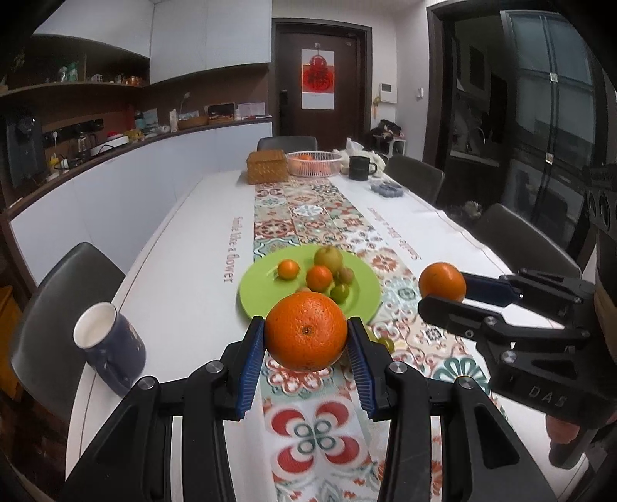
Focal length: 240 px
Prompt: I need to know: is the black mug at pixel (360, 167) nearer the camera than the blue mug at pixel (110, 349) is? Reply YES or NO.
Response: NO

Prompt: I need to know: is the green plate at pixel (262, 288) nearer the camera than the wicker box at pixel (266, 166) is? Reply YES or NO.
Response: YES

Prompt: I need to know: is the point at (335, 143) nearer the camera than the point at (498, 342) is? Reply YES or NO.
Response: NO

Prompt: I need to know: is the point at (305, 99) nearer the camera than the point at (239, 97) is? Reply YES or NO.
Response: NO

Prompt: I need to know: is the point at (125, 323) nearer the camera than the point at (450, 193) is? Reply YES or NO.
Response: YES

